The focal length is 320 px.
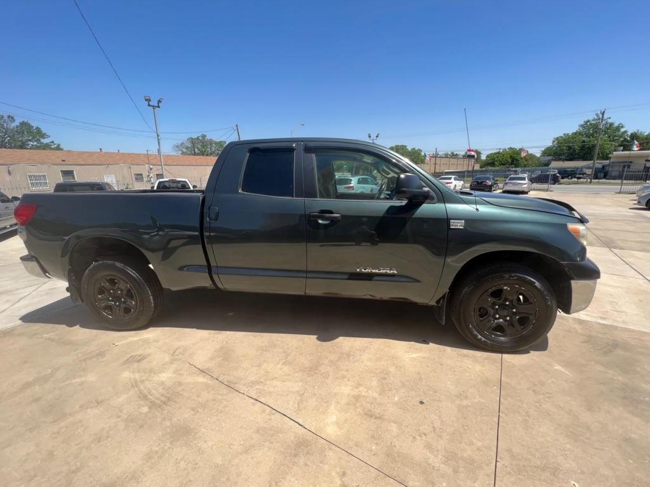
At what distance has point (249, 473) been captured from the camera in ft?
5.99

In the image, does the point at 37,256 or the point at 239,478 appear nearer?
the point at 239,478

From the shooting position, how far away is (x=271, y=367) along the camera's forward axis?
280 cm

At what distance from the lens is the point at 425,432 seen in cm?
212

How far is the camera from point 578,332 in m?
3.40

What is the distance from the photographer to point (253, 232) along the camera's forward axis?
9.92 feet

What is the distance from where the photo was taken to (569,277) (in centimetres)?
284

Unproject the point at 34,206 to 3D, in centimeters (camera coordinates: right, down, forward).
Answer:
(-299, -38, 333)

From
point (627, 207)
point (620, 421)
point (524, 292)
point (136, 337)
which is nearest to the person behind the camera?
point (620, 421)

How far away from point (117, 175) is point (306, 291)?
4360 centimetres

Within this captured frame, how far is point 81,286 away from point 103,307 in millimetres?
331

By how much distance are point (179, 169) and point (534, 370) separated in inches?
1957

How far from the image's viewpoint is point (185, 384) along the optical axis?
2.60m

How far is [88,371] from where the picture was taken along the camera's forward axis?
2787 millimetres

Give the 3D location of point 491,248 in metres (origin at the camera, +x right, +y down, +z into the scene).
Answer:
(1.42, 0.04, 2.77)

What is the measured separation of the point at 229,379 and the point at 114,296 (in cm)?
172

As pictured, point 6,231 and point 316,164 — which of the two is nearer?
point 316,164

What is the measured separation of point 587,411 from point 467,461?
1.08m

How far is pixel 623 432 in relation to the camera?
2094 millimetres

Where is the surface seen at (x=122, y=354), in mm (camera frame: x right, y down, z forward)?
(-1902, 1039, 3043)

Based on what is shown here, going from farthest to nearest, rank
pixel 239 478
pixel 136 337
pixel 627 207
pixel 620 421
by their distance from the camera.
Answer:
pixel 627 207, pixel 136 337, pixel 620 421, pixel 239 478

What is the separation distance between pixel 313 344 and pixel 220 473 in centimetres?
143
